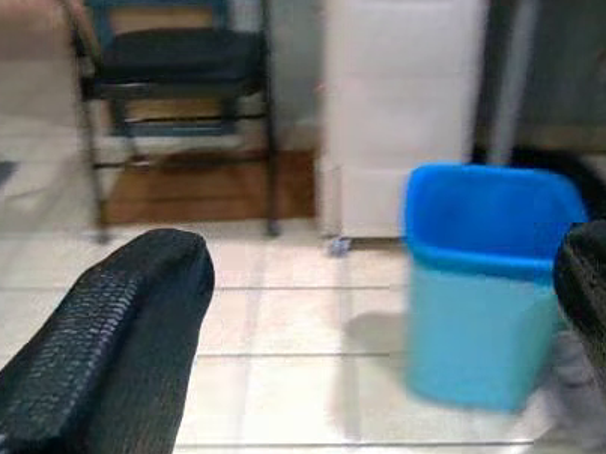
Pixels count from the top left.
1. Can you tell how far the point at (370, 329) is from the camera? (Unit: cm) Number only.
113.5
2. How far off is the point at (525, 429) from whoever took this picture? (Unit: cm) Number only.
94.5
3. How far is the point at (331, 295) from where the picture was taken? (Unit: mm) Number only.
1220
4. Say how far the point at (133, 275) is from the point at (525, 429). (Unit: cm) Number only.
99.1
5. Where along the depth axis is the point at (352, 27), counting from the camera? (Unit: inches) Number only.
42.7
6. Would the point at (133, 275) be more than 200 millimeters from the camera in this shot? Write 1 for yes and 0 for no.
0
